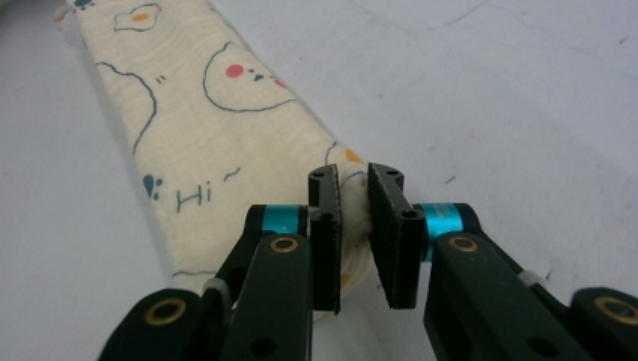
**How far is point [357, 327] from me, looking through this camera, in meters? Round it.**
Approx. 0.11 m.

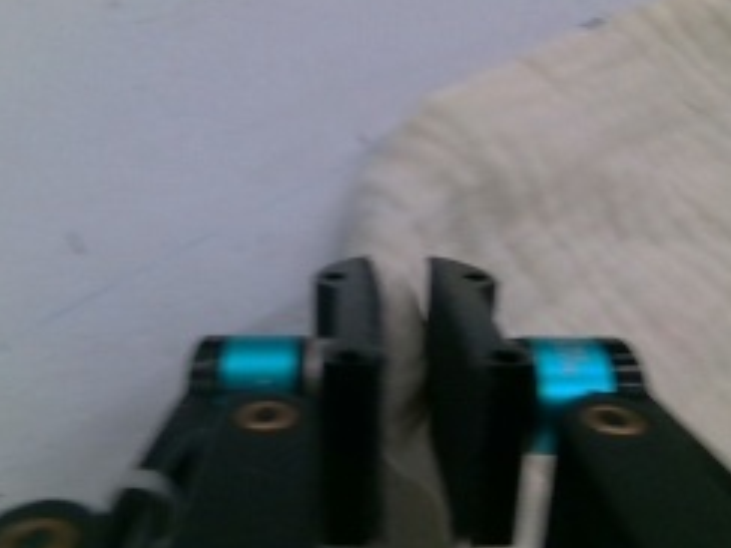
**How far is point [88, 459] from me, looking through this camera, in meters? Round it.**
Approx. 0.10 m.

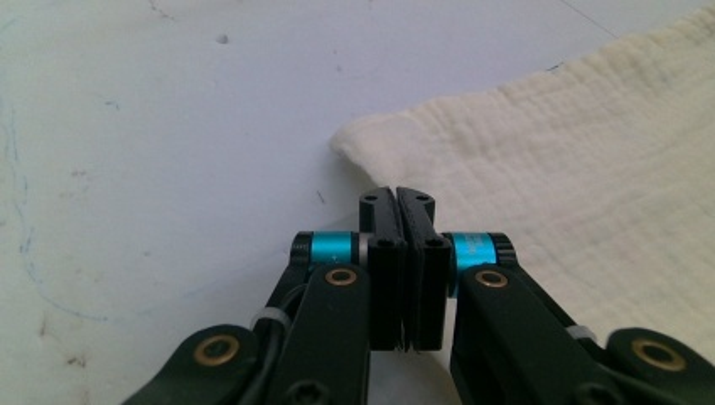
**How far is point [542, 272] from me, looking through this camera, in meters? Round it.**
Approx. 0.12 m.

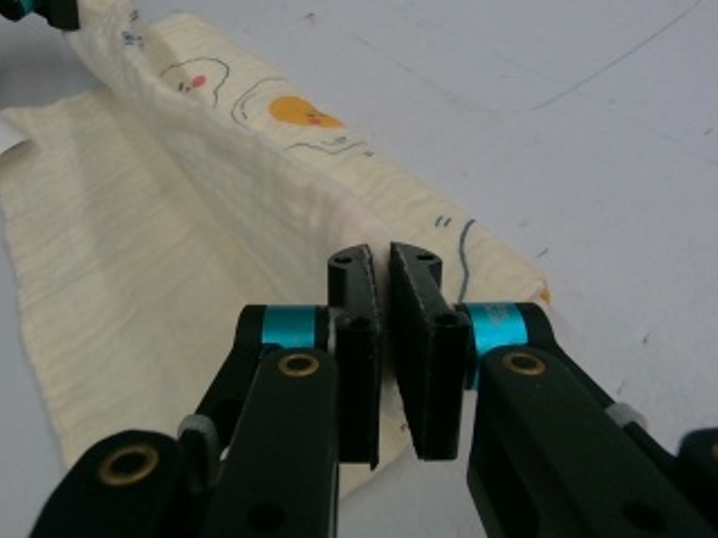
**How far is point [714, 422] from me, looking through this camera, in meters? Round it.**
Approx. 0.14 m.

